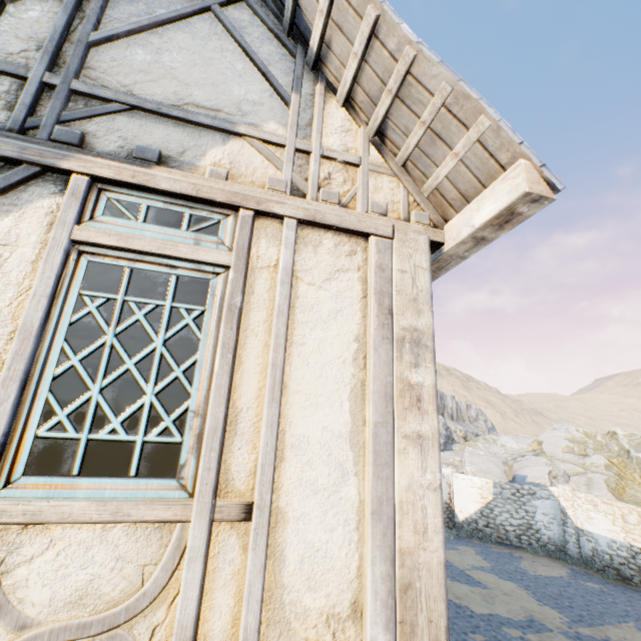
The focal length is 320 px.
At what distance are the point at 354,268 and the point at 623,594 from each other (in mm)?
18278

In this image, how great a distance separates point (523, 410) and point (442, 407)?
53483mm

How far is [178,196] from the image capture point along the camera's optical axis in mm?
2121

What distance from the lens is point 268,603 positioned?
165cm

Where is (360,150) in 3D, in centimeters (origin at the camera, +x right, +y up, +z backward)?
(35, 149, -281)

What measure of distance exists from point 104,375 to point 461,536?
21.5 metres

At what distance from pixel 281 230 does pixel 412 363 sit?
131 cm

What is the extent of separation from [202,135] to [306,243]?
3.90 ft

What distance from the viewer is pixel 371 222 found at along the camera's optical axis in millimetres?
2438

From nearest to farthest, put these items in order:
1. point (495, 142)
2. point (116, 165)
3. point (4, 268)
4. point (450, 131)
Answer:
1. point (4, 268)
2. point (116, 165)
3. point (495, 142)
4. point (450, 131)

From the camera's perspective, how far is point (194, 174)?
2285 millimetres

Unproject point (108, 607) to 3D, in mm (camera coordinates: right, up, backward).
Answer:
(-982, -1331, -1486)

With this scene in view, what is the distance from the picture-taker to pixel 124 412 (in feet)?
5.64

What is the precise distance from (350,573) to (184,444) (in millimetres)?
1167

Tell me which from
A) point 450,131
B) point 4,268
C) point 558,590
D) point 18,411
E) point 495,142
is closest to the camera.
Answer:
point 18,411

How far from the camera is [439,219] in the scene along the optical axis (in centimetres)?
279

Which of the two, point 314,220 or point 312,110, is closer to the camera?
point 314,220

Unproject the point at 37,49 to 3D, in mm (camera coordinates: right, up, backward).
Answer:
(-2023, 1937, -2291)

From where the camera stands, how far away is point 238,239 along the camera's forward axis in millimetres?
2127

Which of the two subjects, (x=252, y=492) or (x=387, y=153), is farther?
(x=387, y=153)

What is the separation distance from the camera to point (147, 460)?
5.53 ft

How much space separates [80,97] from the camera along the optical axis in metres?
2.28

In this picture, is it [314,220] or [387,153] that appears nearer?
[314,220]
